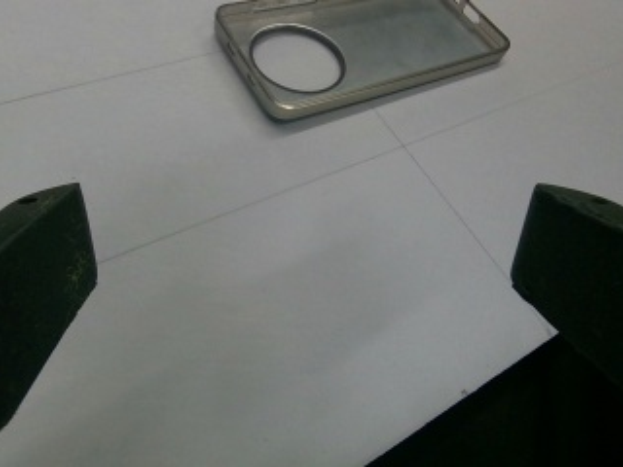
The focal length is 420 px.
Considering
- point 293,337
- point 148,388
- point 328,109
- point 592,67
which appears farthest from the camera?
point 592,67

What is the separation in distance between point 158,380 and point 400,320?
9.5cm

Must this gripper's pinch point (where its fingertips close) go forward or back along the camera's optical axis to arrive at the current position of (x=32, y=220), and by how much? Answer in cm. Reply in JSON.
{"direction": "back", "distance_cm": 4.2}

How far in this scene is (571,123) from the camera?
254 mm

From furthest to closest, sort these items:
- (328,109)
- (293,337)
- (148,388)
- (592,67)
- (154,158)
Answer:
(592,67), (328,109), (154,158), (293,337), (148,388)

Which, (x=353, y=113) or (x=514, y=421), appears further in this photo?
(x=353, y=113)

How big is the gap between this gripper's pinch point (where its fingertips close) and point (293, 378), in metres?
0.073

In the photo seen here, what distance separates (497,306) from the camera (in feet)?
0.612

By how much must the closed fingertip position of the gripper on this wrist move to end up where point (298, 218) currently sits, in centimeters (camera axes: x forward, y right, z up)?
(7.8, -0.2, 0.2)

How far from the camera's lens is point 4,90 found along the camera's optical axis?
18.3cm

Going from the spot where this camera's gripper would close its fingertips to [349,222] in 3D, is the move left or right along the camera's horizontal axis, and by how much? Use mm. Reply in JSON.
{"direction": "right", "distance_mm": 21}

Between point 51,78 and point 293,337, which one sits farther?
point 51,78

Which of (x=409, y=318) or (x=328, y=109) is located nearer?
(x=409, y=318)

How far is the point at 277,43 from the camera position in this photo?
23.6cm

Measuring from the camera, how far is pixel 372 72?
0.240 meters

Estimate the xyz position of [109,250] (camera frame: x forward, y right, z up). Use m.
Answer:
(0.159, -0.079, -0.006)

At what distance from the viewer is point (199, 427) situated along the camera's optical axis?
13.7 cm

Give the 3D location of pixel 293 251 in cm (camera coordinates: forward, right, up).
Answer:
(17.7, -0.8, -0.8)

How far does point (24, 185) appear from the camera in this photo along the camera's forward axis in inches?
6.43

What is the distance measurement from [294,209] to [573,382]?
13.3 cm

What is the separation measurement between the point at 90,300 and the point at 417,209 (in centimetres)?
14.5

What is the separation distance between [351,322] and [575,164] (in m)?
0.162

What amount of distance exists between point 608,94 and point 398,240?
0.619 feet

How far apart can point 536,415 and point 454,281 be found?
0.058m

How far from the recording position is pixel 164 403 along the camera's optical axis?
5.44 inches

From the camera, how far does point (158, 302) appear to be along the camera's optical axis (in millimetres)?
154

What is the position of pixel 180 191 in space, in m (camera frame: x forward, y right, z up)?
(0.179, -0.057, 0.018)
